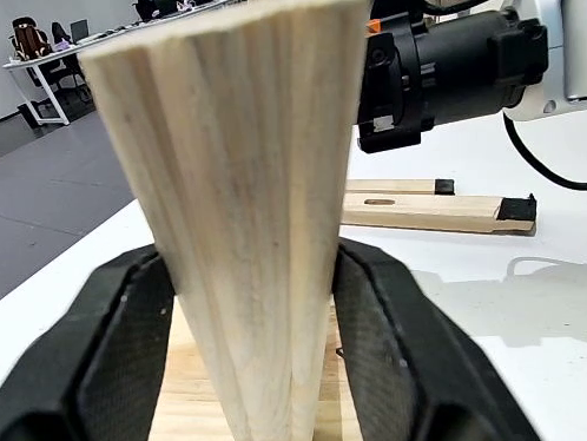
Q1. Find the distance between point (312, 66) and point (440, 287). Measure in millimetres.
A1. 265mm.

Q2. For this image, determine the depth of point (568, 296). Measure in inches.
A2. 10.2in.

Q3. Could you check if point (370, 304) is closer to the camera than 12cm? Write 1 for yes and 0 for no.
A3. 1

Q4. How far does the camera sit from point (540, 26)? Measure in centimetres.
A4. 17.3cm.

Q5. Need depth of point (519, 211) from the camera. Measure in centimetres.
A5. 32.0cm.

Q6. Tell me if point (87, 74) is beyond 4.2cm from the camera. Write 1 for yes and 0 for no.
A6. 1

